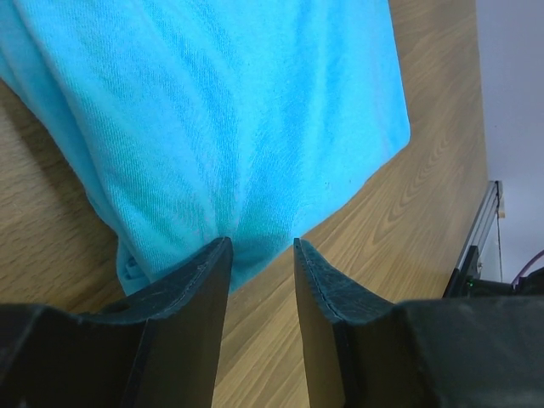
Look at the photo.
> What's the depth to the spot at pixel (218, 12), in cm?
14.2 cm.
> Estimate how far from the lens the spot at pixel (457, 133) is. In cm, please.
47.9 cm.
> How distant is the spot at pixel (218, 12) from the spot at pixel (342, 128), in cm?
9.4 cm.
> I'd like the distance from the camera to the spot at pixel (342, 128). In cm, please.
19.8 cm.
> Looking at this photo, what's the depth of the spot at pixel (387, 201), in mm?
304 mm.
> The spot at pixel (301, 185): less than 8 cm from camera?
No.
